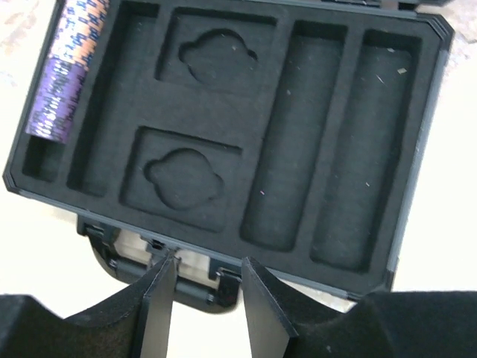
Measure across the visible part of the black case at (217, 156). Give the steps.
Real span: about 34.0 cm
Endpoints: (9, 156), (421, 156)
Apparent span = 421 - 9 = 412 px
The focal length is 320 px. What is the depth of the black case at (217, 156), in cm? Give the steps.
Depth = focal length * real span / apparent span = 320 * 34.0 / 412 = 26.4 cm
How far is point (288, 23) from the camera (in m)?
0.249
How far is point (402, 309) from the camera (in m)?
0.033
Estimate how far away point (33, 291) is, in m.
0.337
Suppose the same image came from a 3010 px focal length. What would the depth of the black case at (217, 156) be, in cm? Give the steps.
Depth = focal length * real span / apparent span = 3010 * 34.0 / 412 = 248.4 cm
